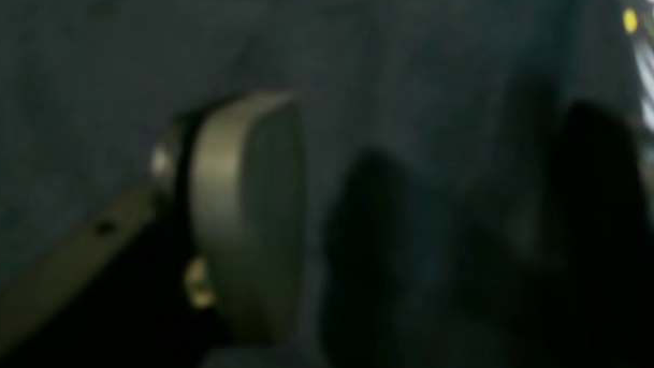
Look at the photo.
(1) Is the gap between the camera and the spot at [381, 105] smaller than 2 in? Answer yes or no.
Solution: no
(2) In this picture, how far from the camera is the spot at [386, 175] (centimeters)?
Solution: 12.8 cm
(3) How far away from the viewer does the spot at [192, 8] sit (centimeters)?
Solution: 16.5 cm
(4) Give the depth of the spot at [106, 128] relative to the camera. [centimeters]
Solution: 16.8 cm
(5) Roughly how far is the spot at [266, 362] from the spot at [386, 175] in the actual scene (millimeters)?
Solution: 48 mm
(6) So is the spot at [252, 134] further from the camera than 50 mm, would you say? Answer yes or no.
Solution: yes
